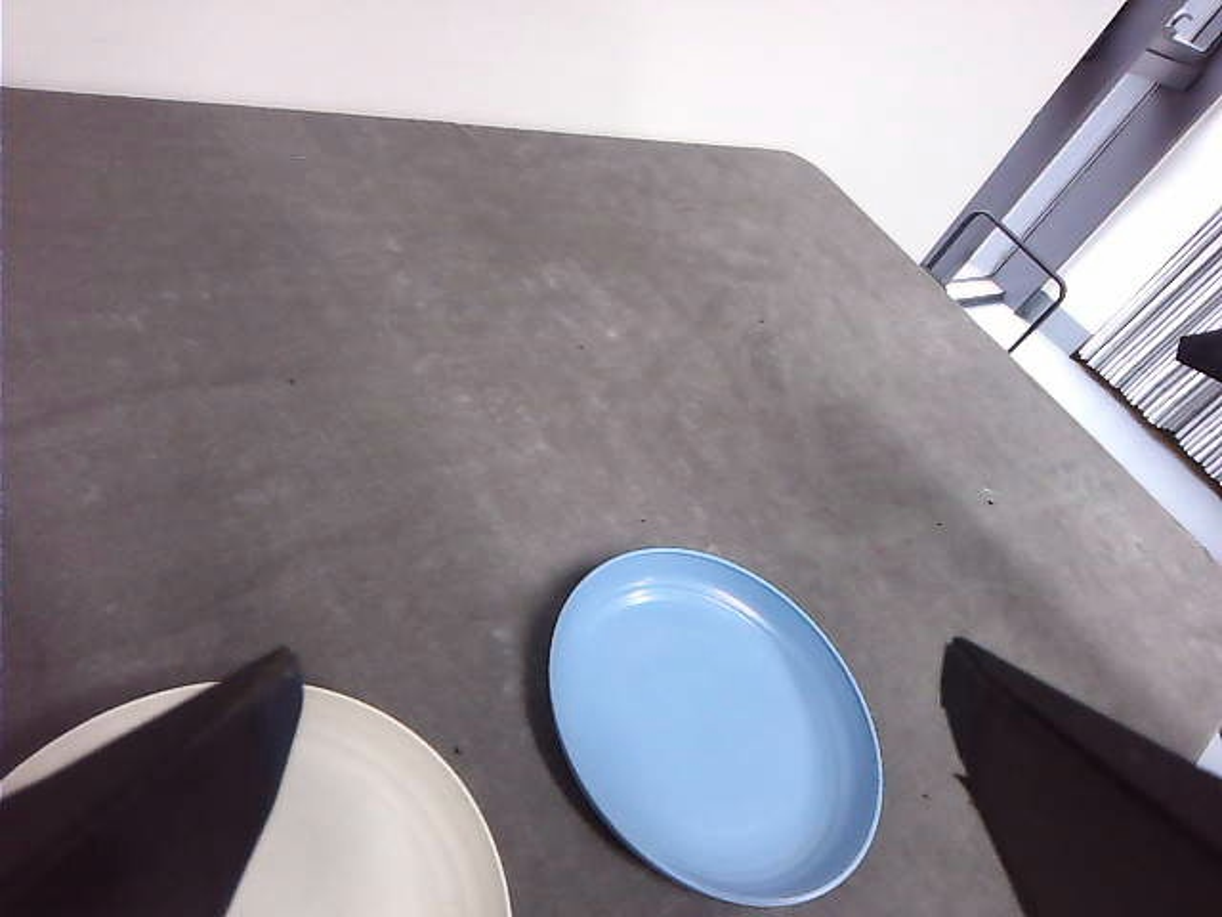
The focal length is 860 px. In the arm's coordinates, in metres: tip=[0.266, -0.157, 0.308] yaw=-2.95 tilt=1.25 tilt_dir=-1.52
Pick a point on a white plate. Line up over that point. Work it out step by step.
White plate: at (365, 824)
Spot straight below the gripper: below the picture
Error right in the picture ≈ -0.009 m
Error up in the picture ≈ 0.103 m
Picture right, in the arm's axes = (cos(yaw), sin(yaw)) = (cos(-2.95), sin(-2.95)) = (-0.982, -0.190)
Picture up, in the arm's axes = (-sin(yaw), cos(yaw)) = (0.190, -0.982)
Move = error right * picture right + error up * picture up = -0.009 * (-0.982, -0.190) + 0.103 * (0.190, -0.982) = (0.028, -0.099) m
Goal = tip + move = (0.266, -0.157) + (0.028, -0.099) = (0.294, -0.256) m
Distance to move = sqrt(0.028^2 + (-0.099)^2) = 0.103 m
Already lined up (within 0.02 m)? 0.103 >= 0.02, so no
